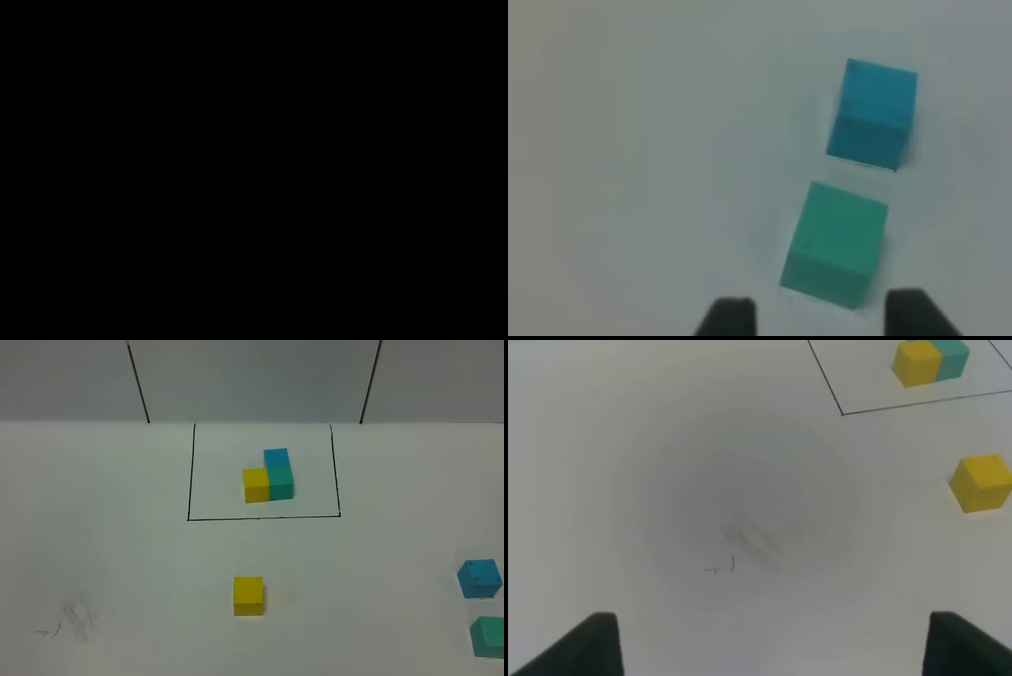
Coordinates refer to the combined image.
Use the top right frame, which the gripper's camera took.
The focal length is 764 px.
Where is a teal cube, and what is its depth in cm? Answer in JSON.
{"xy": [834, 243], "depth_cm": 35.8}
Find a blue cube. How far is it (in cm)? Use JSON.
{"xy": [874, 114], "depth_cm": 40.5}
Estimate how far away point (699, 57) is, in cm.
46.6
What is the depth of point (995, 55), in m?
0.50
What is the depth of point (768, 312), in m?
0.37
